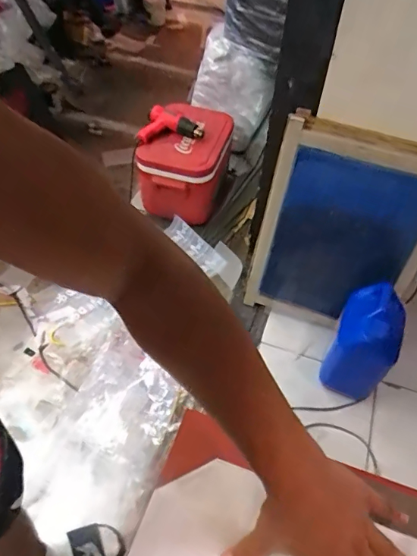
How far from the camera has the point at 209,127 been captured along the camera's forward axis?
191.0cm

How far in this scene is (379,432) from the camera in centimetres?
145.0

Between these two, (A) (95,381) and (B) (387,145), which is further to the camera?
(A) (95,381)

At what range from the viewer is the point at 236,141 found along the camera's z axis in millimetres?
2175

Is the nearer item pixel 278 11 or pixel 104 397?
pixel 104 397

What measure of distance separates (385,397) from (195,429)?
1151 millimetres

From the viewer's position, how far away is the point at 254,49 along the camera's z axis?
186.4 cm

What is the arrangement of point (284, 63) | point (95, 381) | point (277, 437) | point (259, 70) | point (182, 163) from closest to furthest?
point (277, 437) → point (284, 63) → point (95, 381) → point (182, 163) → point (259, 70)

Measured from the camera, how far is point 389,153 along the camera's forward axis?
46.96 inches

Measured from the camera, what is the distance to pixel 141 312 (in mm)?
388

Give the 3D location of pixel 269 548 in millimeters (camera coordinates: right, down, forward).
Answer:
(56, 246, 394)

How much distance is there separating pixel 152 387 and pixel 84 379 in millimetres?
257

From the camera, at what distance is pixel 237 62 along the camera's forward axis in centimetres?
195.6

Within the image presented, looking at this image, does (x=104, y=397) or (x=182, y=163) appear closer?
(x=104, y=397)

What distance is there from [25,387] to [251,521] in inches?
48.67

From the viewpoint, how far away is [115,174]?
2.02 m

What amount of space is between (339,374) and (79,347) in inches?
35.59

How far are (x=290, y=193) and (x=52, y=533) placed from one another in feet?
3.96

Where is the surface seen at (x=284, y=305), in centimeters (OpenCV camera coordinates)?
(27.8, 10.0, 158.2)

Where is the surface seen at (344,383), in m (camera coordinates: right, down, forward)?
(0.445, 0.344, 1.417)

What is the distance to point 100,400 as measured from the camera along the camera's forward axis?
4.288 feet

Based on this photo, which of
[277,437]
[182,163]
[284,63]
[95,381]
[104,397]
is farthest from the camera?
[182,163]

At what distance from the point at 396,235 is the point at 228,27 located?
122.4 cm
